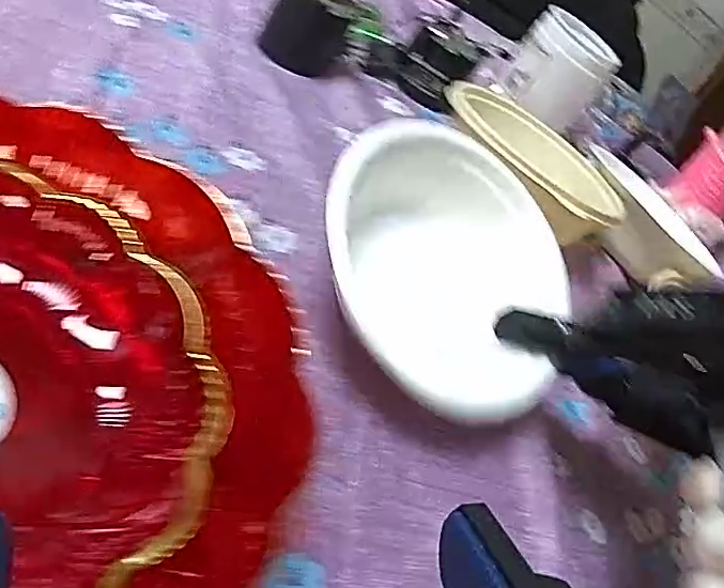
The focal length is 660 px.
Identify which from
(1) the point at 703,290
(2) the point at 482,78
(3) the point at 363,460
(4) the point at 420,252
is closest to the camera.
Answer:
(1) the point at 703,290

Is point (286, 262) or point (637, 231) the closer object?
point (286, 262)

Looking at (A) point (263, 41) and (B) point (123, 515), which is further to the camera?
(A) point (263, 41)

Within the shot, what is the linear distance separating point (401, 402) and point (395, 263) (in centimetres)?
6.0

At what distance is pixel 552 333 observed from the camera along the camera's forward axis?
0.270 meters

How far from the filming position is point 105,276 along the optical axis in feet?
0.694

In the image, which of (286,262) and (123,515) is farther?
(286,262)

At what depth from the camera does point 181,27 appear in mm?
401

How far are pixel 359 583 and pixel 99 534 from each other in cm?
9.7

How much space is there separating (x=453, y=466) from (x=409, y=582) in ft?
0.211

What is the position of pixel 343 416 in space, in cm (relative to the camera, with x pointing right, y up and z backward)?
(-0.7, -4.9, -26.2)

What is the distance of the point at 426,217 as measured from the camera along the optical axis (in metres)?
0.306

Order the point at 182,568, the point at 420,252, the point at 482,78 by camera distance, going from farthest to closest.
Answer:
the point at 482,78, the point at 420,252, the point at 182,568

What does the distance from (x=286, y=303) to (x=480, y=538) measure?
126 mm

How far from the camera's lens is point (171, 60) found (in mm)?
366

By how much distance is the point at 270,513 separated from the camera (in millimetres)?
166

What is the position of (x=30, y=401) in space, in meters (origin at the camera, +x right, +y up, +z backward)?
(-0.102, -0.033, -0.184)

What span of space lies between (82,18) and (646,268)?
1.386ft

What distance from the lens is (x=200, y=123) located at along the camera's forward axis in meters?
0.338

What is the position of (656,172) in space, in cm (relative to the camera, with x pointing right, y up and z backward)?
(38.1, 15.5, -77.4)

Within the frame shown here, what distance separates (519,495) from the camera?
0.945 ft

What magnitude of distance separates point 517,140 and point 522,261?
21.6cm

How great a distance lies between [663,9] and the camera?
5.606ft
